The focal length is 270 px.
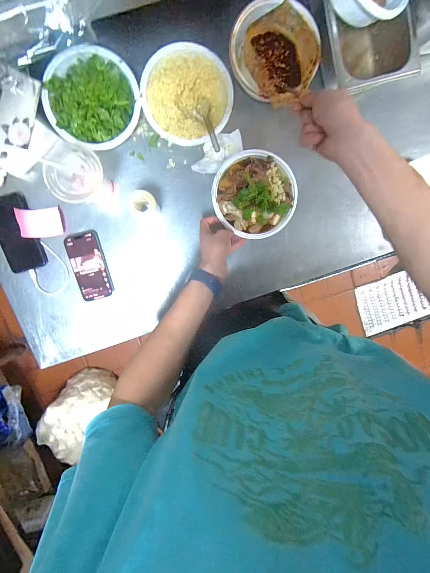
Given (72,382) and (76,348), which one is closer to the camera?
(76,348)

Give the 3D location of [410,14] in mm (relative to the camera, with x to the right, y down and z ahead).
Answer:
(343, -478, 473)

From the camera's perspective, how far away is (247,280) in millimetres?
633

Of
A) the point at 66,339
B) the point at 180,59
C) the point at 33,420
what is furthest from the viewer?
the point at 33,420

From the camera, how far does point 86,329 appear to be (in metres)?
0.62

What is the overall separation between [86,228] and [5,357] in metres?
1.04

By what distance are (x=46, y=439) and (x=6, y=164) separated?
1148 millimetres

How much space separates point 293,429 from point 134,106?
57.7 cm

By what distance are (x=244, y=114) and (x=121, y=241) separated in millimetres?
382

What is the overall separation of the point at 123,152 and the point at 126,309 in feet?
1.10

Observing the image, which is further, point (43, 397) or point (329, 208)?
point (43, 397)

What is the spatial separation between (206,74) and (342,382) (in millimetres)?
592

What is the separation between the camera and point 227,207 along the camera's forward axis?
539 mm

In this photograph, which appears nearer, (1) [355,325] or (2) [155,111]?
(2) [155,111]

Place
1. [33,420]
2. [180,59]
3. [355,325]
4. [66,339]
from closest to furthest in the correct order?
[180,59]
[66,339]
[33,420]
[355,325]

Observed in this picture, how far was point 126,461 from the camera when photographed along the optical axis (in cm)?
27.9

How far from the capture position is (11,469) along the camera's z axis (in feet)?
3.79

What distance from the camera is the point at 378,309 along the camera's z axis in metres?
1.55

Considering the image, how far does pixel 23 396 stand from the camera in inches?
48.98

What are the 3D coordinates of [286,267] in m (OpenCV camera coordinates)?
(0.169, -0.044, 0.640)

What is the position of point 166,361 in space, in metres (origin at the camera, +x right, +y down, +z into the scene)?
(-0.069, 0.106, 0.382)

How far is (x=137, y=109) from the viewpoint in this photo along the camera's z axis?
50.5cm

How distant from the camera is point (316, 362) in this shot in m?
0.32
